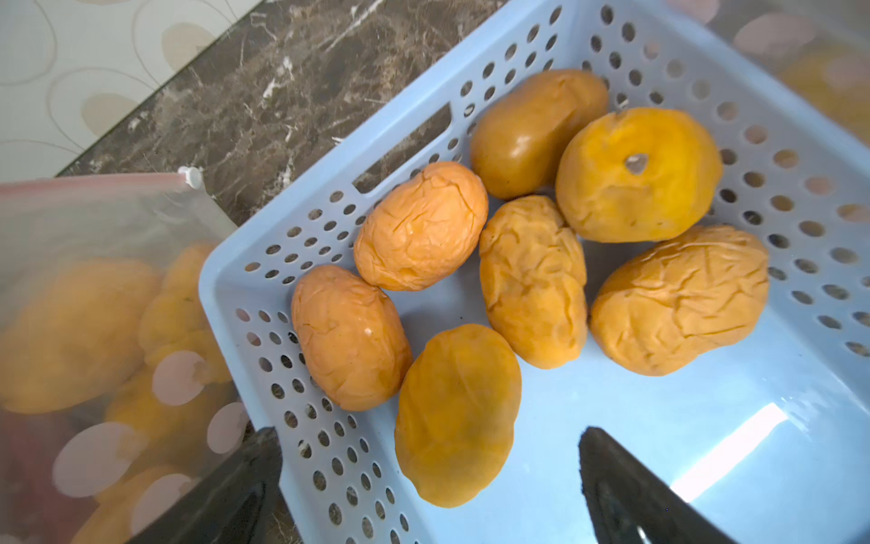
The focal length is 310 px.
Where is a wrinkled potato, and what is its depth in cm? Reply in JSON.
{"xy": [533, 265], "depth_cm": 15.3}
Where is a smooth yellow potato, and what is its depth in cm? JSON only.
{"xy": [418, 236], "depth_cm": 16.4}
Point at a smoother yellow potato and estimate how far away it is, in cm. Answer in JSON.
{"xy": [460, 393], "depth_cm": 14.2}
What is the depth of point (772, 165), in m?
0.130
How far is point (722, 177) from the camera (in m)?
0.151
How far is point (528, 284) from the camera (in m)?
0.154
